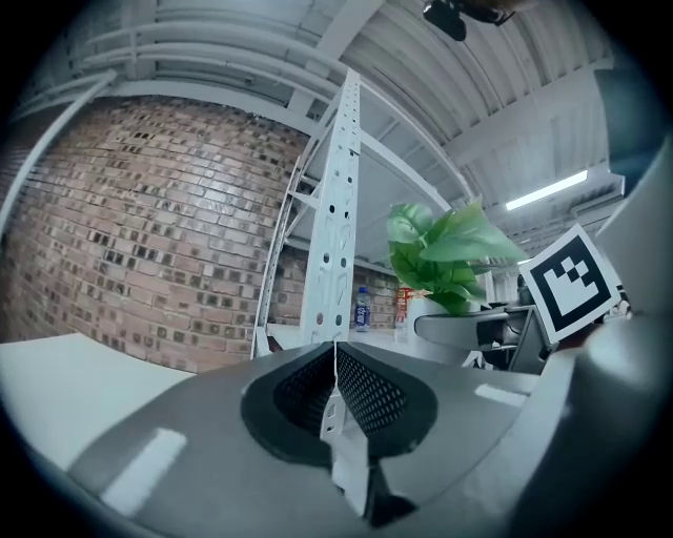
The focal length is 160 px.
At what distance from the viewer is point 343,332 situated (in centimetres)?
15.2

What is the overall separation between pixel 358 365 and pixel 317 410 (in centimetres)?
4.3

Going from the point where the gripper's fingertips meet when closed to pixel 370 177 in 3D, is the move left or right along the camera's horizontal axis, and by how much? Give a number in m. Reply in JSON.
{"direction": "right", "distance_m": 0.069}

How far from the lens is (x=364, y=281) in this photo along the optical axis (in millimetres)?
1001

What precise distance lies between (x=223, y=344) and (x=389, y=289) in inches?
40.85

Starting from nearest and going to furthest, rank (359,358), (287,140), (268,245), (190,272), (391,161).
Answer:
(359,358), (391,161), (190,272), (268,245), (287,140)

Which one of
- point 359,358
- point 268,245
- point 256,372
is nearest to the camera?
point 256,372

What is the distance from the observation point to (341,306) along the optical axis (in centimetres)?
15.6

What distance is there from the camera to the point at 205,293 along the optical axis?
1.802 ft

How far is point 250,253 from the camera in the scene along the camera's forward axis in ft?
2.241

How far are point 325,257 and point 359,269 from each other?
33.44 inches

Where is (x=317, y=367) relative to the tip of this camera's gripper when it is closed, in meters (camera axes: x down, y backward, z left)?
(0.008, 0.023, 0.021)

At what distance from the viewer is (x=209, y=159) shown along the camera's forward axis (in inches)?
24.51

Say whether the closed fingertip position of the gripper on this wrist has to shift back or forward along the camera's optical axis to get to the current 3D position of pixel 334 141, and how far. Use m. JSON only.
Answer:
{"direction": "forward", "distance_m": 0.095}

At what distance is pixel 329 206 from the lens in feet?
0.572

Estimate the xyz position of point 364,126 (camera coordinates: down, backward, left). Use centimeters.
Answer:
(-62.0, -55.3, -11.7)

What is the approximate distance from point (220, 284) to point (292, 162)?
843 millimetres

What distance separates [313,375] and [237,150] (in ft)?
3.739

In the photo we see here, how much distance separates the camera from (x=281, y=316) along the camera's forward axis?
2.303ft

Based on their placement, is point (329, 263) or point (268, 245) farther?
point (268, 245)

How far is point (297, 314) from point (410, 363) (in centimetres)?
73.5

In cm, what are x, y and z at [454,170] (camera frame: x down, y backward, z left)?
(-53.0, -66.7, -63.9)

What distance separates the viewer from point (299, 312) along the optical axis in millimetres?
750

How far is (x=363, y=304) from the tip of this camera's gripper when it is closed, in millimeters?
614

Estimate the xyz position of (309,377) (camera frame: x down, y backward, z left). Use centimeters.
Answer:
(6.3, -7.8, 1.6)

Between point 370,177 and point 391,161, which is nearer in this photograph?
point 391,161

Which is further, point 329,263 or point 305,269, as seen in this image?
point 305,269
